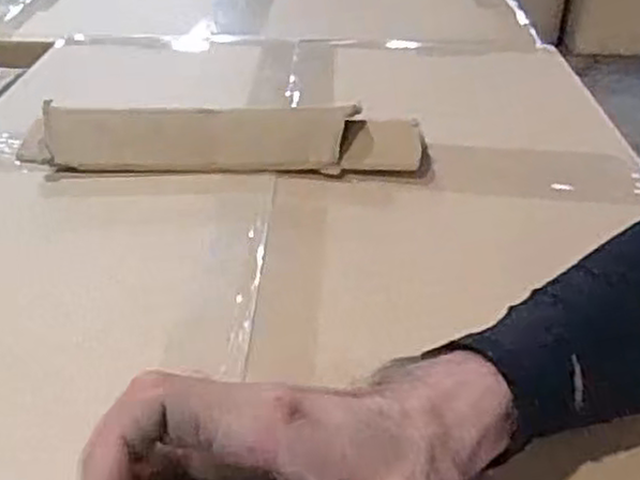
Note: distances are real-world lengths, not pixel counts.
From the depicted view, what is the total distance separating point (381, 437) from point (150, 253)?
24.3cm

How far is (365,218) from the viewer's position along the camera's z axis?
1.695 feet

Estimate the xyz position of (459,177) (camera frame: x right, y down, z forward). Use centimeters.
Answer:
(9.7, -4.8, 57.1)

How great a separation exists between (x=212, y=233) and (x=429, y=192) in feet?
0.528

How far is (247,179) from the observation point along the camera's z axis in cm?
54.8

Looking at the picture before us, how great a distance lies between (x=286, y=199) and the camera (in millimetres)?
524

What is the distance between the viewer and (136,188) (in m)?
0.540

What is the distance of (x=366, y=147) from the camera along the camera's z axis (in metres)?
0.571

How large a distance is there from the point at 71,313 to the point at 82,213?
0.359ft

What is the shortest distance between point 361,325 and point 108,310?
0.138 meters

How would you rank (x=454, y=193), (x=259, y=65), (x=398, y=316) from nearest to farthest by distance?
(x=398, y=316)
(x=454, y=193)
(x=259, y=65)

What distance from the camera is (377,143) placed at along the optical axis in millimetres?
575

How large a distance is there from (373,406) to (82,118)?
36.0 cm

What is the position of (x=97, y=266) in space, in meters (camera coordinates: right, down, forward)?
(-0.135, 0.015, 0.454)

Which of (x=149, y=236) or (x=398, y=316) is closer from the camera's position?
(x=398, y=316)

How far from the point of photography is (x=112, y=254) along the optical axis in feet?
1.530

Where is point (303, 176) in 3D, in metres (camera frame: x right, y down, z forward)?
(-0.014, -0.048, 0.559)

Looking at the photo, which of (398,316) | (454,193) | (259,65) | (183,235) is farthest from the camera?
(259,65)

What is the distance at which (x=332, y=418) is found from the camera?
0.862 feet

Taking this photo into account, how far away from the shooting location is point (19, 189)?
53.7 cm

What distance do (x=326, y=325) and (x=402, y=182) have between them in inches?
6.87

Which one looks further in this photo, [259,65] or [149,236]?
[259,65]

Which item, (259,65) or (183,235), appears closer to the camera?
(183,235)
